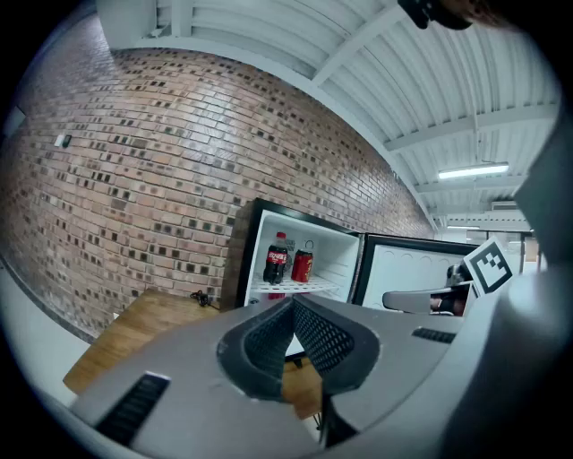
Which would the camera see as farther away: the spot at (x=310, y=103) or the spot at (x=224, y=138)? The spot at (x=310, y=103).
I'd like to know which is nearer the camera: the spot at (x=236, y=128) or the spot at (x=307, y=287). The spot at (x=307, y=287).
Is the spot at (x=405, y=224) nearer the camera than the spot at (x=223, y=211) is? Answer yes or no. No.
